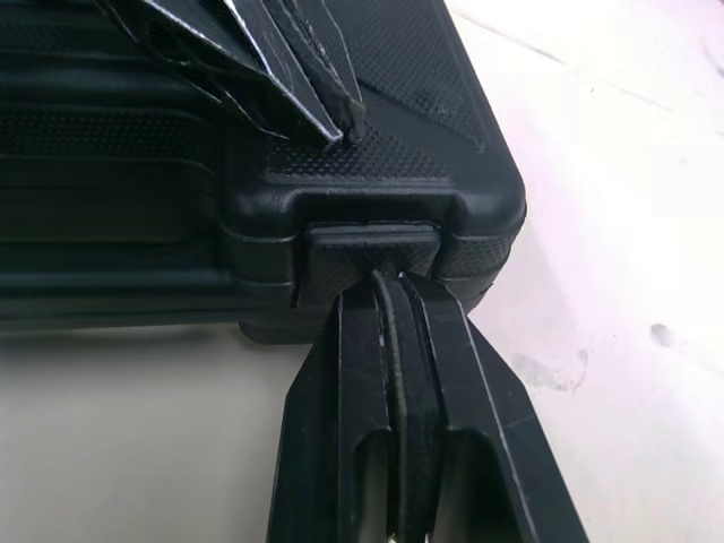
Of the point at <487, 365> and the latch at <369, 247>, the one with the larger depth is the latch at <369, 247>.
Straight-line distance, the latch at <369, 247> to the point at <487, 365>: 3.5 centimeters.
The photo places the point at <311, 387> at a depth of 6.4 centimeters.
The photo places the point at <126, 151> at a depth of 9.4 centimeters.
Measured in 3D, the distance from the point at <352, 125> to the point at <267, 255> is 3.1 centimeters.
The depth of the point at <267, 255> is 8.8 centimeters.
